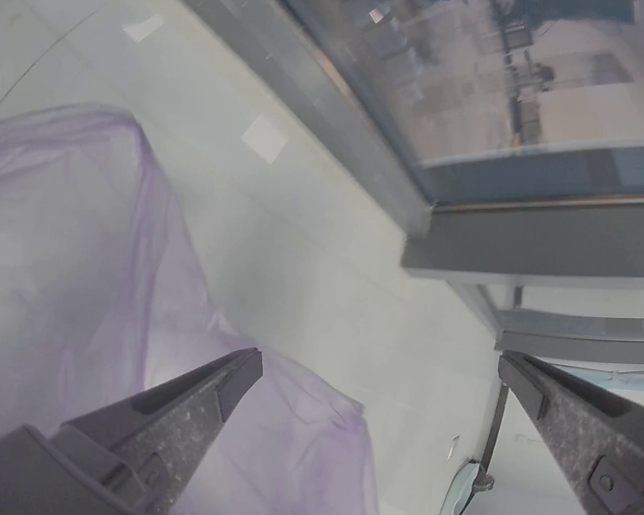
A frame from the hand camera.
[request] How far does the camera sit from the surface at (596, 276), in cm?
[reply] ~26.2 cm.
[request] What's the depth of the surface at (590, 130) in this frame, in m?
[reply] ~0.216 m.
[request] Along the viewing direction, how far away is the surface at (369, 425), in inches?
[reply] ~19.9 in.
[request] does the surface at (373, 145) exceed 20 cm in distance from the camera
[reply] Yes.
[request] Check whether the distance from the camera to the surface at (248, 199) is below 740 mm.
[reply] Yes.
